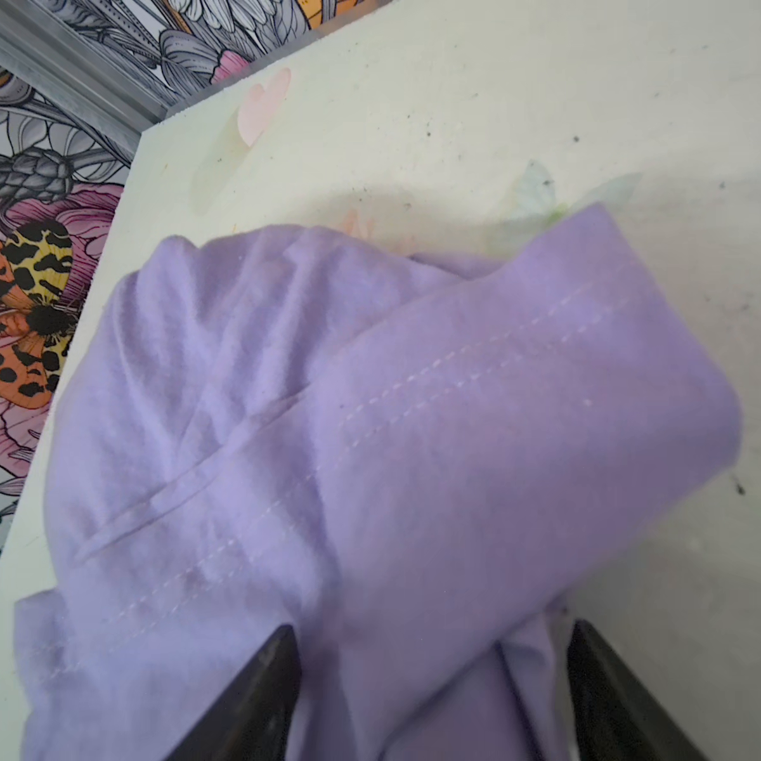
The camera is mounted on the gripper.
Query: Which horizontal and vertical shift centers the end effector on the cloth near [362, 442] in centimetres? Answer in JSON. Count right and up as positive.
Result: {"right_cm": -1.3, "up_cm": 4.1}
Query: Given the gripper's current pointing direction, how far ahead of the fingertips is the cloth near [362, 442] in centimetres? Answer in JSON.
Result: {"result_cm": 1.4}
